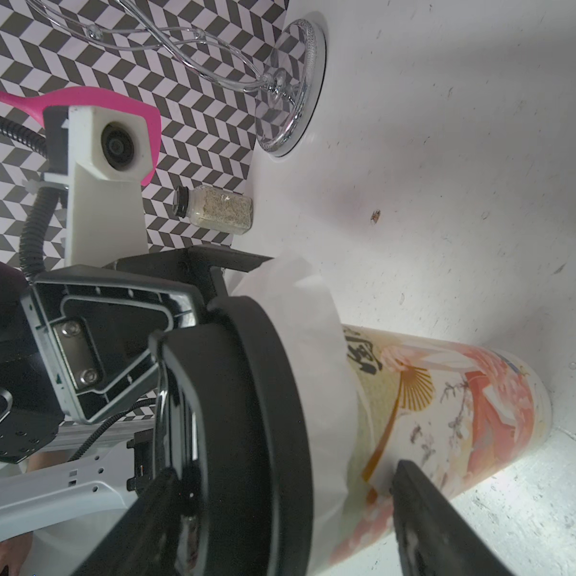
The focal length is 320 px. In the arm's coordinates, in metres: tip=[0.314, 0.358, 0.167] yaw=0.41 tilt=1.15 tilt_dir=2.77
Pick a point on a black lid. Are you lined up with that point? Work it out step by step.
Black lid: pixel (179, 207)
Where the gripper would land if it went straight down: (259, 478)
Error right in the image ≈ -0.320 m
Error up in the image ≈ 0.240 m
Image right, in the arm's axes = (cos(yaw), sin(yaw)) = (cos(0.41), sin(0.41)) = (0.917, 0.399)
Image up, in the arm's axes = (-sin(yaw), cos(yaw)) = (-0.399, 0.917)
Move = error right * image right + error up * image up = -0.320 * (0.917, 0.399) + 0.240 * (-0.399, 0.917) = (-0.389, 0.092) m
Goal = tip + move = (0.314, 0.358) + (-0.389, 0.092) = (-0.075, 0.450) m
Distance to move = sqrt((-0.389)^2 + 0.092^2) = 0.400 m
Lined up (within 0.02 m)? 0.400 >= 0.02, so no
